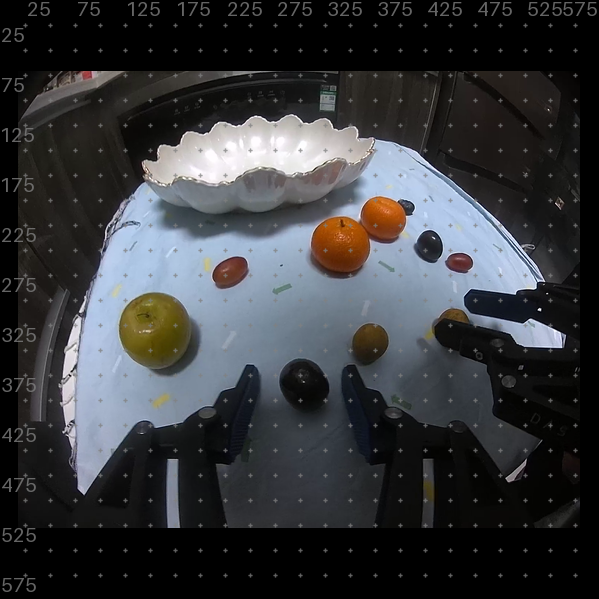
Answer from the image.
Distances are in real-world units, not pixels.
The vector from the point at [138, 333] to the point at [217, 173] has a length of 27 cm.
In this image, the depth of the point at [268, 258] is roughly 18 cm.
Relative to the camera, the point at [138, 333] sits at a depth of 10 cm.
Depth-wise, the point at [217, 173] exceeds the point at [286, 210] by 5 cm.
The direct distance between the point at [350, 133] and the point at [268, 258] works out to 24 cm.
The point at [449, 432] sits 6 cm from the camera.
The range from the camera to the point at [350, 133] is 26 cm.
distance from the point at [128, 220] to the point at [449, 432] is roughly 37 cm
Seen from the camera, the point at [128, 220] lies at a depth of 23 cm.
